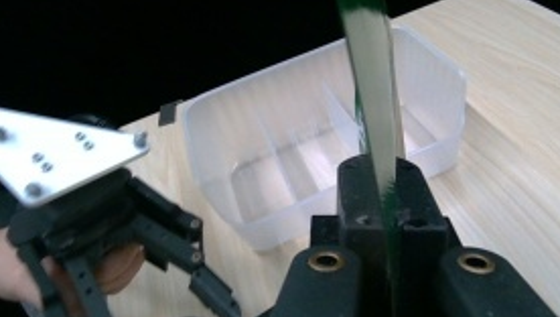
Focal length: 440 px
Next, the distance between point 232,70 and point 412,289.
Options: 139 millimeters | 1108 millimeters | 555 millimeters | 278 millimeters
1108 millimeters
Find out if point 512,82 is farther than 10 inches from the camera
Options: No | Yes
Yes
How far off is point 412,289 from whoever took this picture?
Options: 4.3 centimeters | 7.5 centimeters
7.5 centimeters
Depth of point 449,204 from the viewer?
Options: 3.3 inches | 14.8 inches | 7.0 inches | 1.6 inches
14.8 inches
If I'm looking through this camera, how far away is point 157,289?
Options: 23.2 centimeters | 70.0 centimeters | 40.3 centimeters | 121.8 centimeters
40.3 centimeters
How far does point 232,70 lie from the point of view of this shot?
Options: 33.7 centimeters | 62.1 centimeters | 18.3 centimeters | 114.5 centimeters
114.5 centimeters
